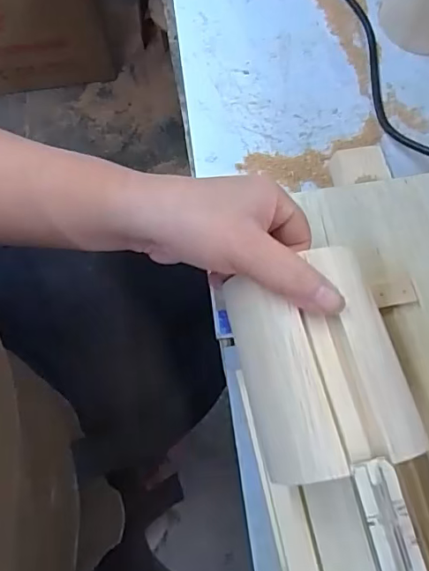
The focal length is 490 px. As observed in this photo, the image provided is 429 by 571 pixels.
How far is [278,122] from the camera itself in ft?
1.324

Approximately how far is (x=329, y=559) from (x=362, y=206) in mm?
210

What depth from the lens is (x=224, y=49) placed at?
1.370ft

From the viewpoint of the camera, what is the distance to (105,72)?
1110 mm

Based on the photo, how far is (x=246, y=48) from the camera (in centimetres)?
41.9

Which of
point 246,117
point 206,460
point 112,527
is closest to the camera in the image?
point 112,527

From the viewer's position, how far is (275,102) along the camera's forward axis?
405mm

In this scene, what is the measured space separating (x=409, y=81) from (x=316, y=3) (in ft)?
0.383

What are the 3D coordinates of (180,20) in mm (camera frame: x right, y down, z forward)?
(-32, -253, 422)

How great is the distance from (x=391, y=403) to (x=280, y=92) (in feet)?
0.894

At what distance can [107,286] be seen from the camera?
47.9 centimetres

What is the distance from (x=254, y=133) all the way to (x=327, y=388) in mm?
232

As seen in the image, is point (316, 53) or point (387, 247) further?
point (316, 53)

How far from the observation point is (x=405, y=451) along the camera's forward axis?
243 millimetres

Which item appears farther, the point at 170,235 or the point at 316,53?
the point at 316,53

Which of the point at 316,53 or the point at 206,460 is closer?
the point at 316,53

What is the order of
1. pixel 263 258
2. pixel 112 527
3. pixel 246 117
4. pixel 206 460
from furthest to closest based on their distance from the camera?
pixel 206 460
pixel 246 117
pixel 112 527
pixel 263 258

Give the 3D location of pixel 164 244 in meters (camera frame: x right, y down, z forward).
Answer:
(-0.026, -0.024, 0.251)

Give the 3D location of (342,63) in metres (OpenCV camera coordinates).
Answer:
(0.118, -0.206, 0.423)

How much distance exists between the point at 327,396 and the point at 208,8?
1.195 feet

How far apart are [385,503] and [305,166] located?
0.803 ft

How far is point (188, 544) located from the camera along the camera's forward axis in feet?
3.254

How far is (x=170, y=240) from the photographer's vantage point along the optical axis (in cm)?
24.8
